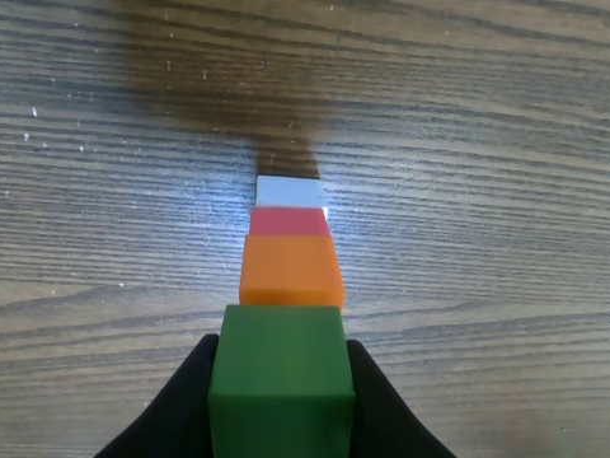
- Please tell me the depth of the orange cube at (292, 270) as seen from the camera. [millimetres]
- 110 millimetres
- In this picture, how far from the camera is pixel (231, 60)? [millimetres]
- 146 millimetres
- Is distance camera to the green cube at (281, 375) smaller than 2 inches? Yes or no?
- no
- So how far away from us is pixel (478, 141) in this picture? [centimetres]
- 16.8 centimetres
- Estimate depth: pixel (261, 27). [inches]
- 5.6 inches
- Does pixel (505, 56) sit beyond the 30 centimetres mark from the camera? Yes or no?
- no
